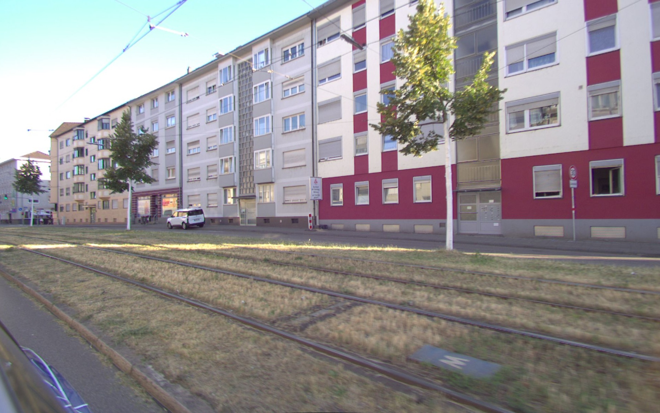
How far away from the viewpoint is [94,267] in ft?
25.8

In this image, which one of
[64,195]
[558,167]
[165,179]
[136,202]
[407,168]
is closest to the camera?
[558,167]

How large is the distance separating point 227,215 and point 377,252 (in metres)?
24.7

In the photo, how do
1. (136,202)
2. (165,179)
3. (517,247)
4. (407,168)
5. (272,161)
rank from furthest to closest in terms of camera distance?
(136,202) → (165,179) → (272,161) → (407,168) → (517,247)

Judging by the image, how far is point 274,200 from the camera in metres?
28.2

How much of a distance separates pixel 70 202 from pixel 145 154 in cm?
4597

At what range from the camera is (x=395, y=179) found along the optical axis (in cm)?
2112

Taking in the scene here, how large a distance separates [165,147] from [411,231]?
31.5 meters

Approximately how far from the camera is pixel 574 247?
1313 cm

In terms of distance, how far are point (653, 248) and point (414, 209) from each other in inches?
409

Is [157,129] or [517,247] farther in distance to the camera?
[157,129]

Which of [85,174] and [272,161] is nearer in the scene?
[272,161]

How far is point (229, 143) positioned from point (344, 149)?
511 inches

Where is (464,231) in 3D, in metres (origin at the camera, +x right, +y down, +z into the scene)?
(7.51, 1.34, 18.45)

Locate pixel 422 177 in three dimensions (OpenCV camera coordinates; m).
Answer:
(5.69, -1.56, 19.87)

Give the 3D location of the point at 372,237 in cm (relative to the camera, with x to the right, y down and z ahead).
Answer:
(261, 172, 1867)

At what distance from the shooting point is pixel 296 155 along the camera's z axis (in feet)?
87.9

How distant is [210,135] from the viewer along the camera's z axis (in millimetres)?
34044

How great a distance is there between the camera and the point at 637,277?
5820 millimetres

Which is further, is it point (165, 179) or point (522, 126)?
point (165, 179)

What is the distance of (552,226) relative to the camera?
15791 mm

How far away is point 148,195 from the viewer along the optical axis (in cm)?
4209

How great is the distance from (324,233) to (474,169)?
364 inches
